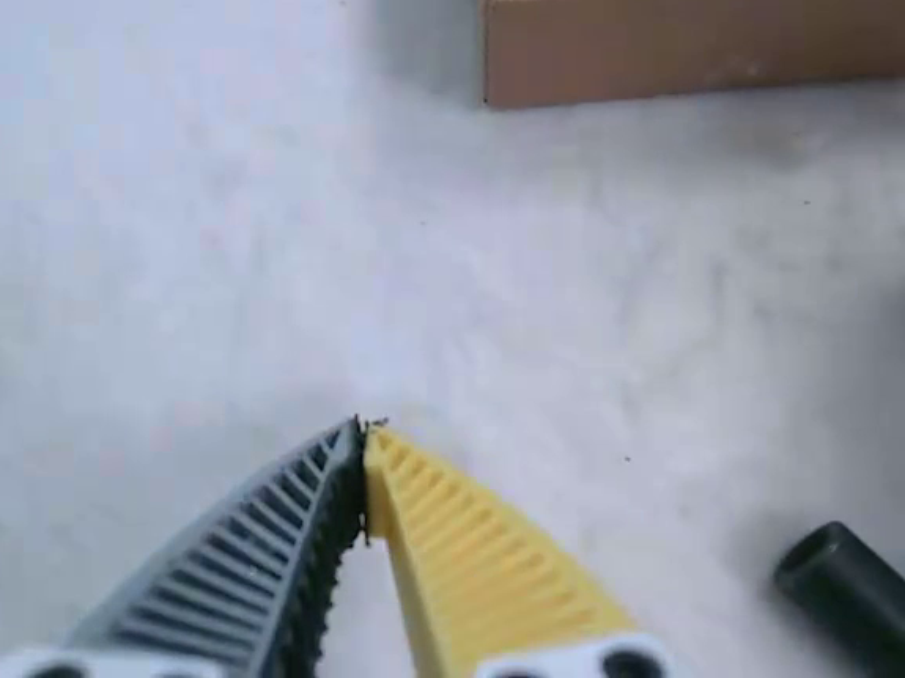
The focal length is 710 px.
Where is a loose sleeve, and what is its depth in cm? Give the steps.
Position in the image: (842, 584)
Edge pixels: (825, 633), (892, 569)
Size in the image = sqrt((892 - 825)**2 + (633 - 569)**2) = 93 px
Physical size ~ 1.7 cm
Depth = focal length * physical size / size in the image = 710 * 1.7 / 93 = 13.0 cm
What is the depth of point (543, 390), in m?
0.164
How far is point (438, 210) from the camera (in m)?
0.185
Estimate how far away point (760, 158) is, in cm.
18.1
